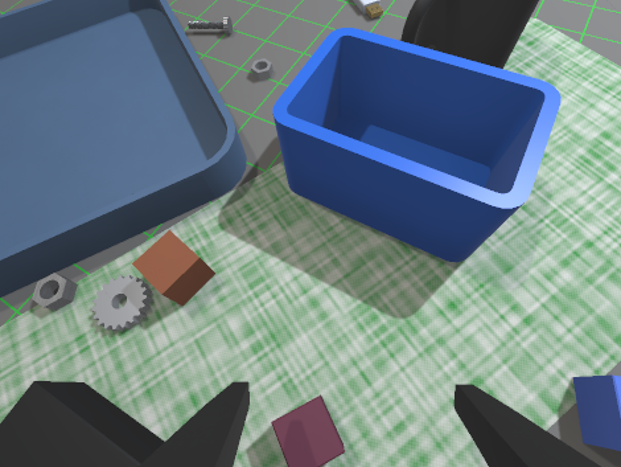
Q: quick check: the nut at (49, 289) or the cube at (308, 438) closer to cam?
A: The cube is closest.
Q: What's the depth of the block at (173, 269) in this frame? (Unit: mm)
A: 183 mm or so.
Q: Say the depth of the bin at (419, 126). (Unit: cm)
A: It's about 23.0 cm away.
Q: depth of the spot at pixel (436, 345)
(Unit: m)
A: Somewhere near 0.183 m.
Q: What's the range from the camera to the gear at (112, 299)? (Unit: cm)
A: The camera is 20.0 cm from the gear at (112, 299).
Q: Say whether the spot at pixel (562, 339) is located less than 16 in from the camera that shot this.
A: yes
